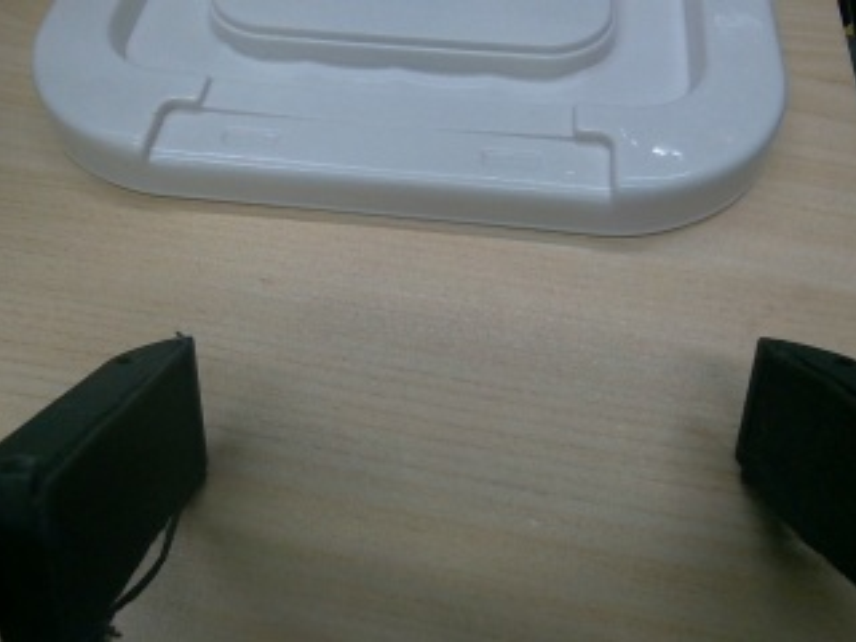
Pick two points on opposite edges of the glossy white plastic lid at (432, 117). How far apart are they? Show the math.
Real span ≈ 14.9 cm
Edges: (54, 117), (779, 117)
Apparent span = 779 - 54 = 725 px
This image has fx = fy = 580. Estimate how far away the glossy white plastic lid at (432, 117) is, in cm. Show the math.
Distance = focal length · real span / apparent span = 580 · 14.9 / 725 = 11.9 cm
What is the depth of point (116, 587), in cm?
6.2
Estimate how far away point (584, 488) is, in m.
0.097
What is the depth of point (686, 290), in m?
0.115
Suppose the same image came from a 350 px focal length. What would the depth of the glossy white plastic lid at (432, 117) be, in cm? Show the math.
Distance = focal length · real span / apparent span = 350 · 14.9 / 725 = 7.2 cm
